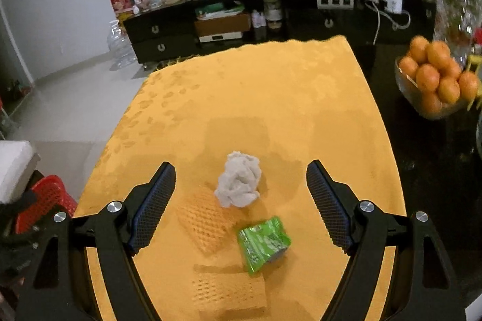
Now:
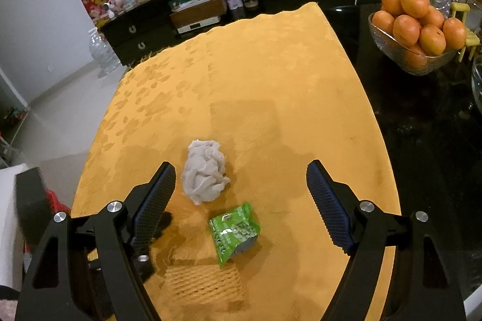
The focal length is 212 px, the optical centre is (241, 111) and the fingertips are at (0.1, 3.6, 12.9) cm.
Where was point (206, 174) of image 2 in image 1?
[237, 186]
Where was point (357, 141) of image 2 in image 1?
[375, 171]
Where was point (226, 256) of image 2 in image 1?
[258, 265]
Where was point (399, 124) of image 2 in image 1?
[403, 160]
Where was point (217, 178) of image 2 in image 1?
[248, 190]
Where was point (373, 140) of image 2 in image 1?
[388, 172]
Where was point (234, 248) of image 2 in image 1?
[267, 257]
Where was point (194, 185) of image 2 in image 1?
[226, 195]
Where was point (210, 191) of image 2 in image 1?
[241, 203]
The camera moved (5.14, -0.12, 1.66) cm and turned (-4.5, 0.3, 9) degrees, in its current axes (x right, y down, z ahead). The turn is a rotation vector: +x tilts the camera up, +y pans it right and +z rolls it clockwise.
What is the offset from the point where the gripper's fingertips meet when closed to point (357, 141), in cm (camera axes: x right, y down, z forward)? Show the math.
In image 1: (375, 171)
Lens distortion: too large to triangulate
Depth ≈ 22.4 cm
Right of the camera ≈ 13.9 cm
Down from the camera ≈ 3.6 cm
Offset = (right, down, depth) − fingertips = (13.9, 3.6, 22.4) − (0.1, 3.6, 12.9) = (13.8, 0.0, 9.5) cm
Would closing now pinch that exact spot? no
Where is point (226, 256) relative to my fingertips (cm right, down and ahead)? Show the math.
In image 1: (258, 265)
Lens distortion: too large to triangulate
Depth ≈ 15.9 cm
Right of the camera ≈ -1.4 cm
Down from the camera ≈ 13.2 cm
Offset = (right, down, depth) − fingertips = (-1.4, 13.2, 15.9) − (0.1, 3.6, 12.9) = (-1.5, 9.6, 3.0) cm
Would closing now pinch that exact spot? no
